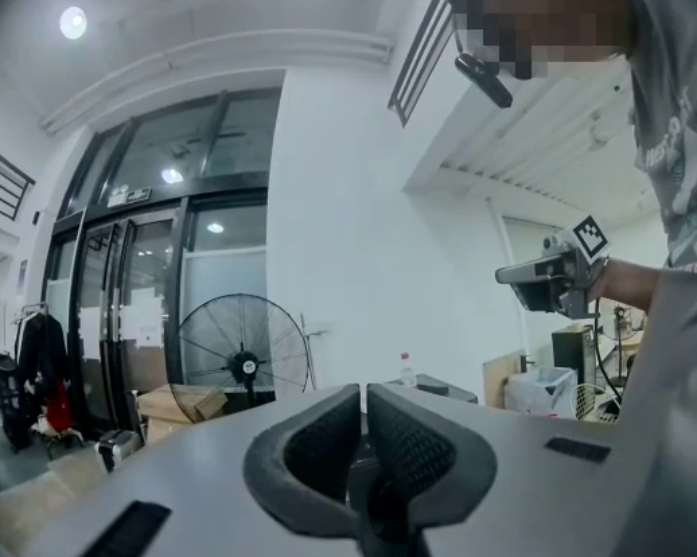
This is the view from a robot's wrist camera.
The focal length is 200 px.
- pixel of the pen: Not visible.
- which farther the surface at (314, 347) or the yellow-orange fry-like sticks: No yellow-orange fry-like sticks visible.
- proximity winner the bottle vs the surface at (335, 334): The bottle.
